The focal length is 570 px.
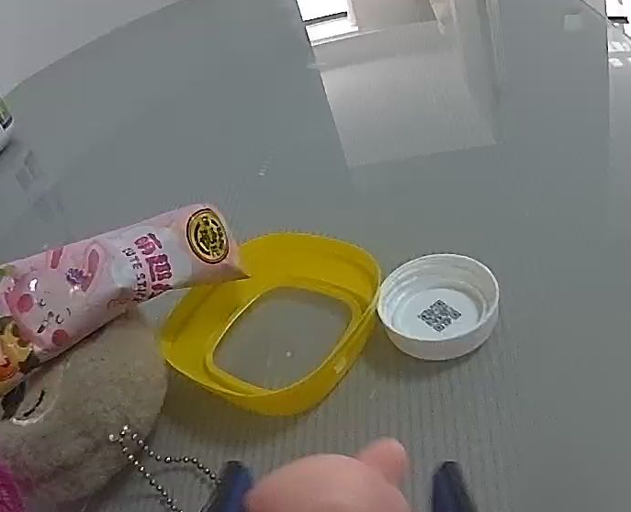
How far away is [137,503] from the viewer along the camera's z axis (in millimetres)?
166

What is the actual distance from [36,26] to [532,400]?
1.604 m

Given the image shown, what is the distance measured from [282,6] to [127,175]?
1.207 ft

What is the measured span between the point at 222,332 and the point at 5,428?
0.295 ft

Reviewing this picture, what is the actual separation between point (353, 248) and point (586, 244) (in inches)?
3.54

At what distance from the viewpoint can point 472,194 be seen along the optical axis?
0.241 m

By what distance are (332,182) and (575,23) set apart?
0.859 feet

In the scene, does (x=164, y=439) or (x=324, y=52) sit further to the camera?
(x=324, y=52)

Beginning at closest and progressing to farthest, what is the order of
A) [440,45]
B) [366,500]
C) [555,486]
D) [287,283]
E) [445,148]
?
[366,500]
[555,486]
[287,283]
[445,148]
[440,45]

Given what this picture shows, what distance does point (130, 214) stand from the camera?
32.3cm

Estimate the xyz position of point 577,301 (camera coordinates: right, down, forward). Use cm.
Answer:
(9.0, 1.3, 18.0)

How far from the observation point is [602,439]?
139mm

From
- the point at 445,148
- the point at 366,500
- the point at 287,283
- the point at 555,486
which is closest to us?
the point at 366,500

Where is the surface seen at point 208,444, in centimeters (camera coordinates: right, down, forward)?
(-3.6, 6.2, 17.7)

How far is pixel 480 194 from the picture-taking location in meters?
0.241

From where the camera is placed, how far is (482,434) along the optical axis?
152mm

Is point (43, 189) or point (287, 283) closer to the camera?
point (287, 283)

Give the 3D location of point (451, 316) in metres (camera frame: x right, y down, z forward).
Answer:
(0.045, 0.020, 0.185)

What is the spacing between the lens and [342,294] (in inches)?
8.22

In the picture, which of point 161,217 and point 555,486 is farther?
point 161,217

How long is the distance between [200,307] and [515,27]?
1.097ft

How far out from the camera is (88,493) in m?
0.160

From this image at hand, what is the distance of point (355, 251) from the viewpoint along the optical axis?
7.86 inches
